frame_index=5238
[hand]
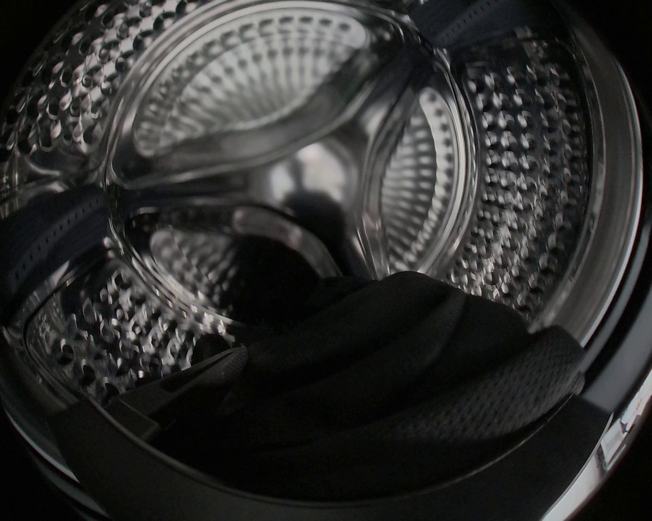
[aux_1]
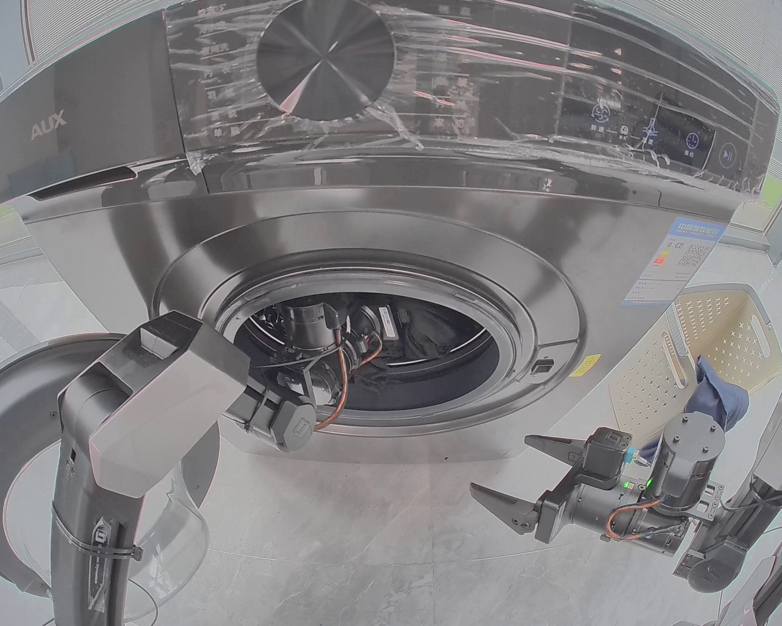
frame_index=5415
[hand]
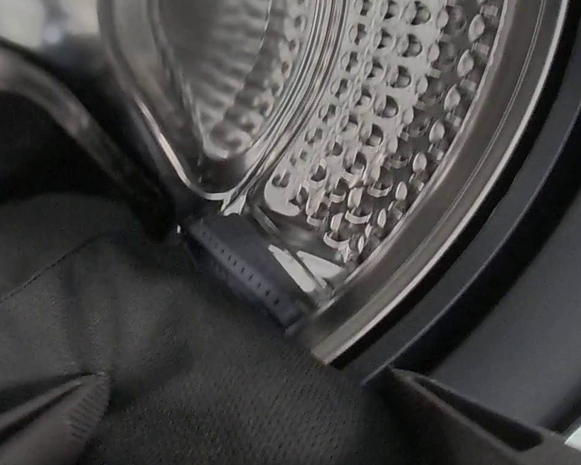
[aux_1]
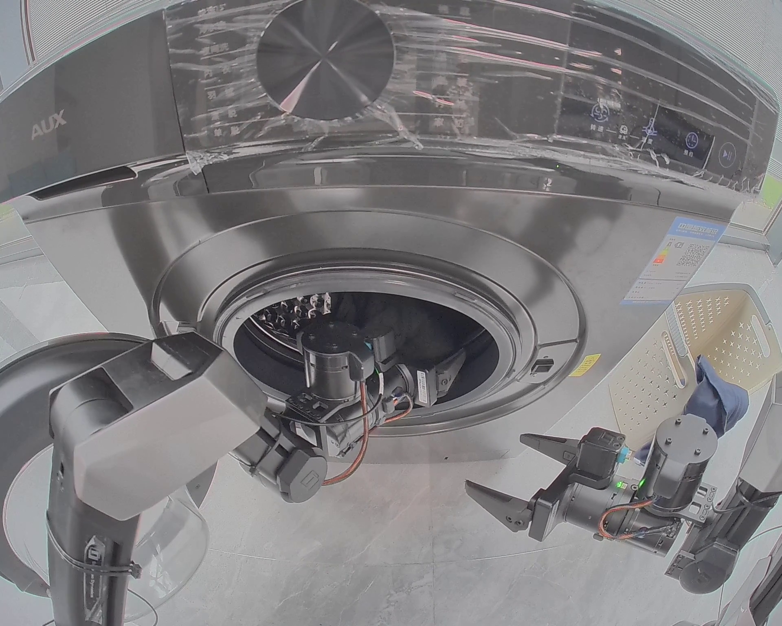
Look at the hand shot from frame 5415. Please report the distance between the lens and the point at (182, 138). Somewhere near 25.1cm.
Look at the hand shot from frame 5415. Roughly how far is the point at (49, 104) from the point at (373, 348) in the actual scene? Approximately 23.8cm.
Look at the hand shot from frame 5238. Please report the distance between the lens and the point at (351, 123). The camera is 13.5cm from the point at (351, 123).
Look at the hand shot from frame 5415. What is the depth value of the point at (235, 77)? Looks like 25.6cm.
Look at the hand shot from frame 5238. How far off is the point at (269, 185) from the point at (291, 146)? approx 4.0cm
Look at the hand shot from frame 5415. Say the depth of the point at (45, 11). About 12.9cm from the camera.
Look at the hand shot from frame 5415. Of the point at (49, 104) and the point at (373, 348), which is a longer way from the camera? The point at (49, 104), by depth.
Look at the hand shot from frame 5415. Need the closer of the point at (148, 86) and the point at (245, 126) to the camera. The point at (148, 86), it seems.
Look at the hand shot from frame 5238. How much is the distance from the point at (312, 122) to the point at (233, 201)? They're about 10.2cm apart.
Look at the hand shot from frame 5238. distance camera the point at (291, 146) About 13.3cm.
